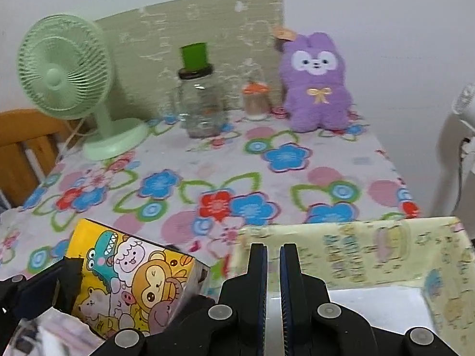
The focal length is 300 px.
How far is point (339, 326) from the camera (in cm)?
7.1
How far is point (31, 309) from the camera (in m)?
0.097
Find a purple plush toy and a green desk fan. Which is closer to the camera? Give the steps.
Purple plush toy: at (311, 69), depth ≈ 55.1 cm
Green desk fan: at (65, 71), depth ≈ 40.5 cm
Comparison: 40.5 < 55.1
Answer: green desk fan
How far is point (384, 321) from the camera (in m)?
0.247
